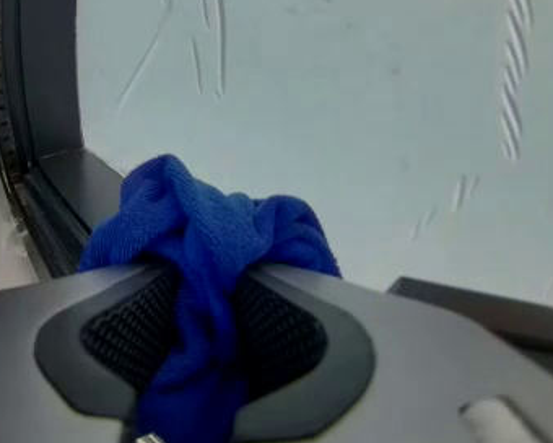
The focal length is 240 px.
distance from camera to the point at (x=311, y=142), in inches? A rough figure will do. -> ~4 inches
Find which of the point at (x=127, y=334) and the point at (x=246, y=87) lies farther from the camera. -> the point at (x=246, y=87)
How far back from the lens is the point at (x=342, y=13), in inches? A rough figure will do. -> ~3 inches
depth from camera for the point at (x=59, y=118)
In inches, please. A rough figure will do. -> ~7 inches
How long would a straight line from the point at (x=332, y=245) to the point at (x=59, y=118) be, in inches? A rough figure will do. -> ~10 inches
